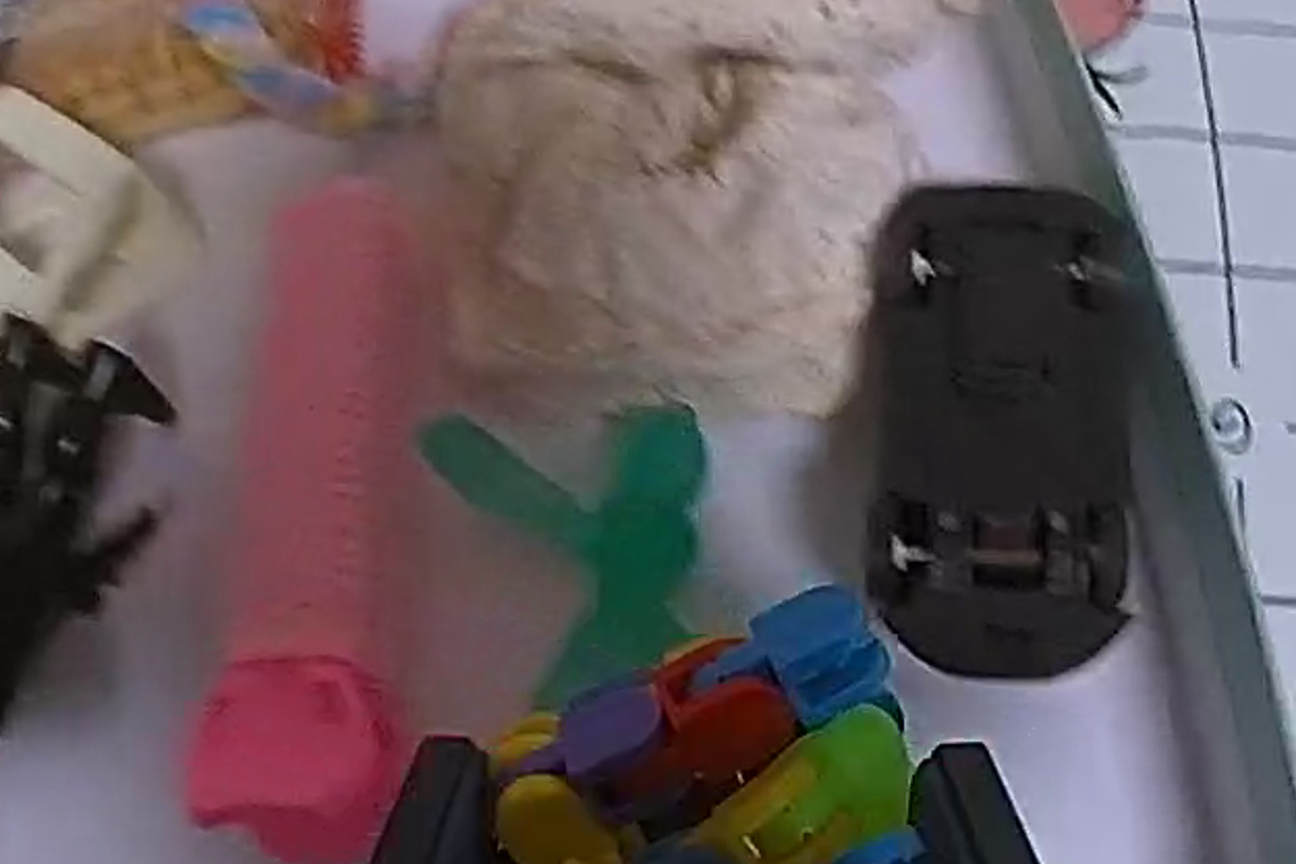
**Question:** Which side of the black toy car at (1000, 461) do I nudge, left or right, so it ends up closer to the middle of the image?
A: right B: left
**Answer:** A

**Question:** If someone who confuses left with right were asked to point at the object on the left here, which would they point at, the black toy car at (1000, 461) or the pink roller at (326, 471)?
A: the pink roller B: the black toy car
**Answer:** B

